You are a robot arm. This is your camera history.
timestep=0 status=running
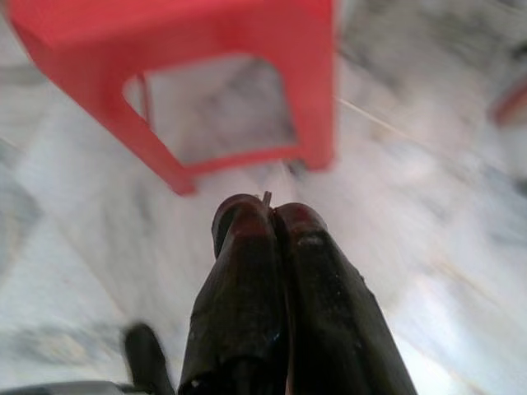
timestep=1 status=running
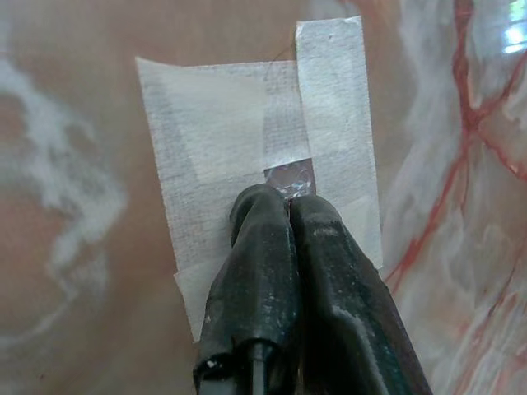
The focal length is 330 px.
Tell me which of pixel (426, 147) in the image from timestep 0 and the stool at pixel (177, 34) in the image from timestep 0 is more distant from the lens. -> pixel (426, 147) in the image from timestep 0
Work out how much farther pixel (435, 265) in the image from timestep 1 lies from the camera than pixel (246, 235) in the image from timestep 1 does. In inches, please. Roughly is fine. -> 4
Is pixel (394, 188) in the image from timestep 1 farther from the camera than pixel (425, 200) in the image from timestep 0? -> no
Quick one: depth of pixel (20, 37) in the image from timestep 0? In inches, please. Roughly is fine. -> 10
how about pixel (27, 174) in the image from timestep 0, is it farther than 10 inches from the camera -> yes
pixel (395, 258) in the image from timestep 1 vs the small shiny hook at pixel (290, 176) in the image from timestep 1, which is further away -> pixel (395, 258) in the image from timestep 1
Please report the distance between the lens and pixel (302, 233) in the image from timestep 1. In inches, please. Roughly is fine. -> 3
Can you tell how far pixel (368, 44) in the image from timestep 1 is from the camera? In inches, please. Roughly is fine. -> 5
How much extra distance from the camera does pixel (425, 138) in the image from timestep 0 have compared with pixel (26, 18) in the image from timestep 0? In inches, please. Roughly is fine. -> 15
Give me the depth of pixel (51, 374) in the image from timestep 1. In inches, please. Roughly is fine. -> 3
